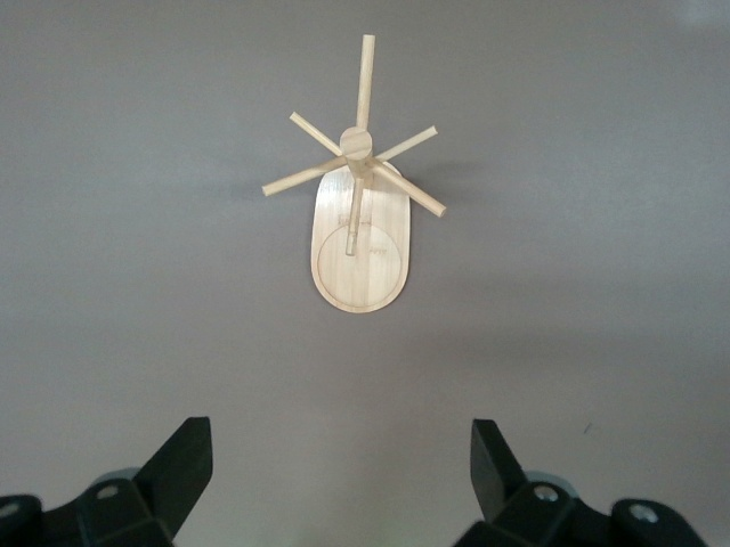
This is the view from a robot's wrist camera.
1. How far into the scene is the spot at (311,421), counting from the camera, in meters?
0.665 meters
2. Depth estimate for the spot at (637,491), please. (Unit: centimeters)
67.6 centimeters
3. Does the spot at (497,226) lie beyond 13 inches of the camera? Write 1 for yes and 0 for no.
1
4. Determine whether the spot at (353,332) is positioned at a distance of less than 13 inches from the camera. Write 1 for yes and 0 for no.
0
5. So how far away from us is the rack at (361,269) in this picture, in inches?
24.7 inches
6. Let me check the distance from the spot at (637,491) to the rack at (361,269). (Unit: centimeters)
54.8 centimeters
